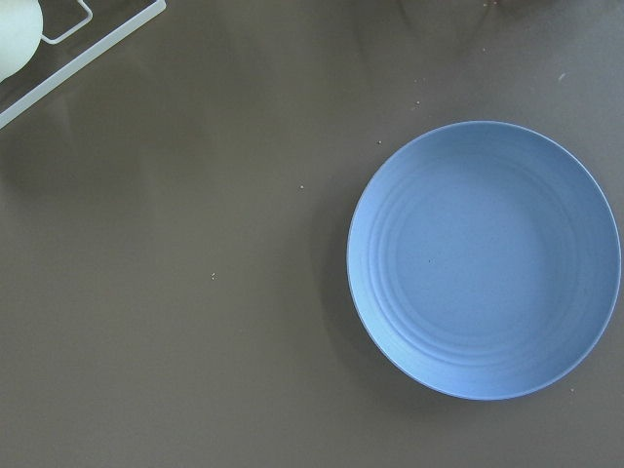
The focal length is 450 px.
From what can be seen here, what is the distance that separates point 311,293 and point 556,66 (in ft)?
0.970

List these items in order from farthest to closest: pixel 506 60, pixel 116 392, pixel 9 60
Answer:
pixel 506 60
pixel 116 392
pixel 9 60

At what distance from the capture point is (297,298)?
385mm

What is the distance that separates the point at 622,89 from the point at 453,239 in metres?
0.206

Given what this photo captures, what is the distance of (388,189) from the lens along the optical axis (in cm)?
37.5

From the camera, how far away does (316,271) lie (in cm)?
38.7

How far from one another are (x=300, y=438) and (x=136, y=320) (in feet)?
0.554

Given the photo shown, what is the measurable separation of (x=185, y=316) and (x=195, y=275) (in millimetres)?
35

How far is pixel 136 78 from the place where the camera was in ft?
1.279

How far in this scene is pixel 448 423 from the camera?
38.4 centimetres

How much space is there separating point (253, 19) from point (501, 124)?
0.229m

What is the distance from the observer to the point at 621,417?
0.387 metres

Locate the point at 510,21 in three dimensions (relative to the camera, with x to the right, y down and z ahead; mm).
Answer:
(176, -191, 402)

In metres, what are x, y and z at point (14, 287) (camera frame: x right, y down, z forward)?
(-0.249, 0.042, 0.378)

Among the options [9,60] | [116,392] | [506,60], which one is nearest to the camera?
[9,60]

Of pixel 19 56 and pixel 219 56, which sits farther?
pixel 219 56

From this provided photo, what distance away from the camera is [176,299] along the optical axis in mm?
382

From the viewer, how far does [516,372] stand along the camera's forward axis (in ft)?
1.219

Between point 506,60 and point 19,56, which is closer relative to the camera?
point 19,56

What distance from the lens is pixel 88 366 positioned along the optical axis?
377 mm

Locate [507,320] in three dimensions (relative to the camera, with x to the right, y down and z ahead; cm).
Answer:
(16.5, 7.1, 38.3)

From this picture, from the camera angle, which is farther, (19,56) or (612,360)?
(612,360)

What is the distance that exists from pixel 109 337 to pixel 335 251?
20.3 centimetres
